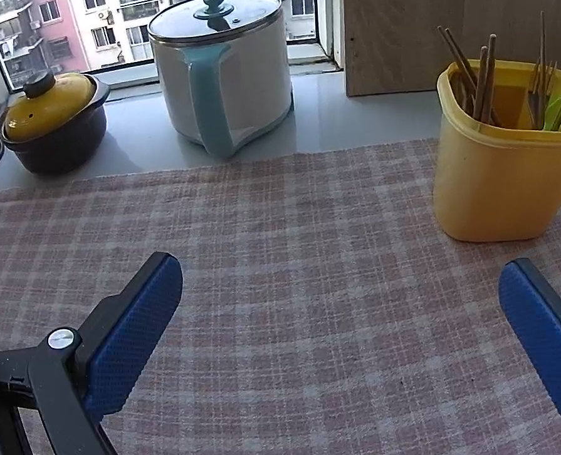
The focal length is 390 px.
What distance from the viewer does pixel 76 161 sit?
471mm

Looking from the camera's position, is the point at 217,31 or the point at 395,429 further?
the point at 217,31

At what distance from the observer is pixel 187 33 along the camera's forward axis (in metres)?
0.366

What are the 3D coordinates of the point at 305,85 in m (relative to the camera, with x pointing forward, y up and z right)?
(0.549, 0.212, 0.035)

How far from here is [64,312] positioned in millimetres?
337

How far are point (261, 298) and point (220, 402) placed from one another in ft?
0.326

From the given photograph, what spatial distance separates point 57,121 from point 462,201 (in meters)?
0.467

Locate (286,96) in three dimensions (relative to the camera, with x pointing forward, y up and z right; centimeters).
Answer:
(46.8, 16.5, 0.5)

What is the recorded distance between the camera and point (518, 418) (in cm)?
22.8

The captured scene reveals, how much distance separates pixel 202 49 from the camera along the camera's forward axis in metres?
0.354

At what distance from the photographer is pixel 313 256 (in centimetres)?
35.5

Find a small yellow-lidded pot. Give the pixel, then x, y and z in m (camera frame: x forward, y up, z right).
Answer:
[54,121], at (0.416, 0.116, -0.292)

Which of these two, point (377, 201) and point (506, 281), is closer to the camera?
point (506, 281)

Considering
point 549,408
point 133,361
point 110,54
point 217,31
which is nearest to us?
point 133,361

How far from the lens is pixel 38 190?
0.454 metres

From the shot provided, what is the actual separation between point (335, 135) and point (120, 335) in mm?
418

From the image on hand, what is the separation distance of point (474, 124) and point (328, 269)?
0.177m

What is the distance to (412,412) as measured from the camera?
9.99 inches
